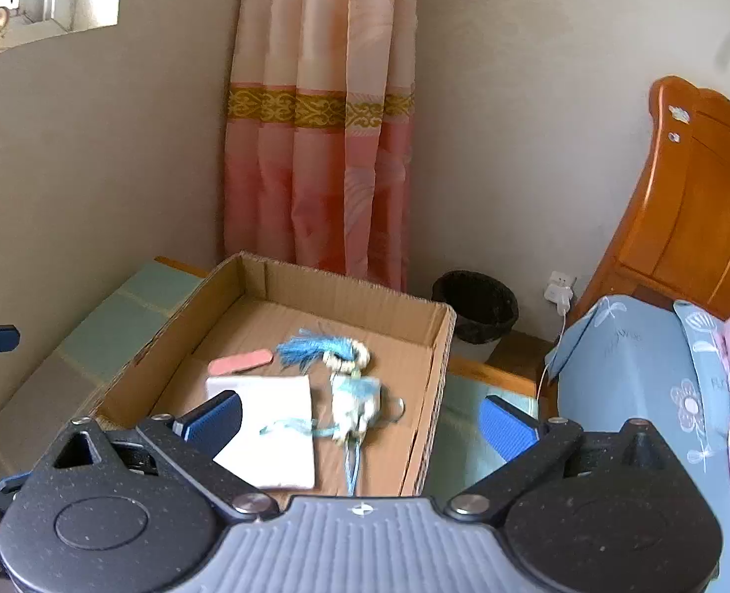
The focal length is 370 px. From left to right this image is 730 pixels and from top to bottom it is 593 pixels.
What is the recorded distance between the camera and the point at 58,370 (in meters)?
0.32

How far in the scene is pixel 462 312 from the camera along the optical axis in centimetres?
112.1

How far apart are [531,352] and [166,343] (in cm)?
114.9

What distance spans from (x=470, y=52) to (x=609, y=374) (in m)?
0.83

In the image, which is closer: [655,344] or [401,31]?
[401,31]

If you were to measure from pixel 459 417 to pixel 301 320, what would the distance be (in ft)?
0.67

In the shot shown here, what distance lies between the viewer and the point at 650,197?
2.158 ft

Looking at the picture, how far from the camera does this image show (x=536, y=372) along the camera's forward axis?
1.09 m

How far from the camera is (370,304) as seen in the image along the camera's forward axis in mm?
400

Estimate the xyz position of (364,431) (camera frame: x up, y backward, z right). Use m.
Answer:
(-0.113, -0.295, -0.001)

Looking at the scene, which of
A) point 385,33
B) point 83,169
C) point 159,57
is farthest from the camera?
point 385,33

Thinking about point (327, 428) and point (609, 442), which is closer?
point (609, 442)

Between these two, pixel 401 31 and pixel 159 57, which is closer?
pixel 159 57

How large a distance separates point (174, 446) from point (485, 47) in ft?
3.26

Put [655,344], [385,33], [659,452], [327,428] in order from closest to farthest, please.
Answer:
[659,452] → [327,428] → [385,33] → [655,344]

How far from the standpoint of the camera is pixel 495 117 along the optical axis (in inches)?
32.76

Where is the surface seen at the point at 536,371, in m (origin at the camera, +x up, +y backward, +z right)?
(-0.240, -1.100, 0.562)

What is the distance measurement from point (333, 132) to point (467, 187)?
0.50m

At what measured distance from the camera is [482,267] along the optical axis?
109.5 cm

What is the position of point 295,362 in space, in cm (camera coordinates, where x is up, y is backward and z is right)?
(-6.8, -37.1, -7.2)

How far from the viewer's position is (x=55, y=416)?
27.6cm

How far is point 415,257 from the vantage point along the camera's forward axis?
113.2 centimetres

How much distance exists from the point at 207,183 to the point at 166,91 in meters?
0.22
